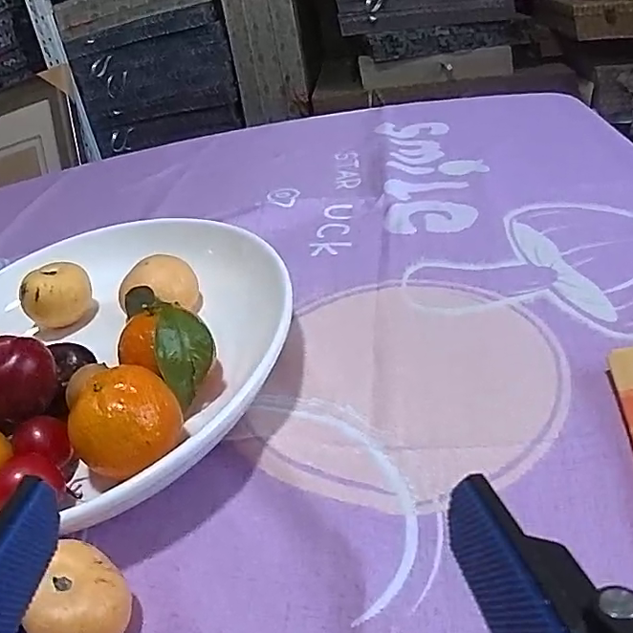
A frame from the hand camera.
If the photo were flipped vertically, which side would the pale yellow fruit seen at (56, 294) be on, left or right?
A: right
B: left
Answer: B
Suppose a leash fixed at the camera lets a toy go as far as the pale yellow fruit seen at (56, 294) at most. Could the toy get to the pale orange round fruit seen at (125, 420)?
A: yes
B: no
Answer: A
